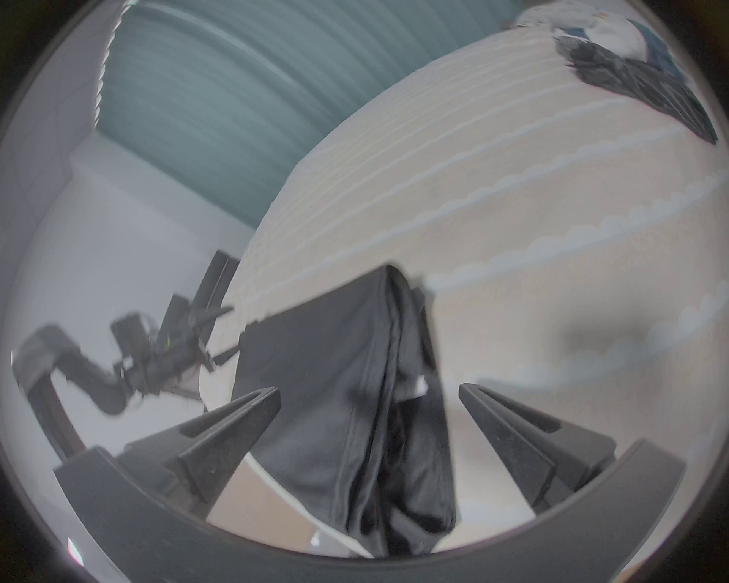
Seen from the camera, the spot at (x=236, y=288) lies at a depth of 64 centimetres.
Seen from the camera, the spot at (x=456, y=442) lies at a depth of 9 centimetres.
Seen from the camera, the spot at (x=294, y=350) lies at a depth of 20 centimetres.
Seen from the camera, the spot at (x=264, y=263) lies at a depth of 50 centimetres.
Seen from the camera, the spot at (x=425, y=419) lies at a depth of 10 centimetres.
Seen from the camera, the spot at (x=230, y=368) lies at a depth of 37 centimetres.
